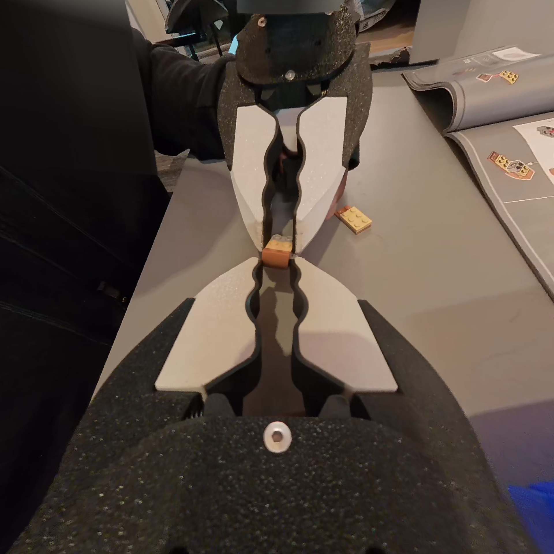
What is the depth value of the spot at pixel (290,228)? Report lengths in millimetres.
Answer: 223 mm.
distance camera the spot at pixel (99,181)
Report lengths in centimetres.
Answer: 21.4 cm.
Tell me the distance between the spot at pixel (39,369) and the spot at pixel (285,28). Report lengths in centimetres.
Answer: 27.0 cm.
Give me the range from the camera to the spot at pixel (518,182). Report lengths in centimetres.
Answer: 18.8 cm.
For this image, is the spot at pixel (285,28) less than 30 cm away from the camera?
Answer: Yes.
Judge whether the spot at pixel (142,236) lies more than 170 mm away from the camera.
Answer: Yes.
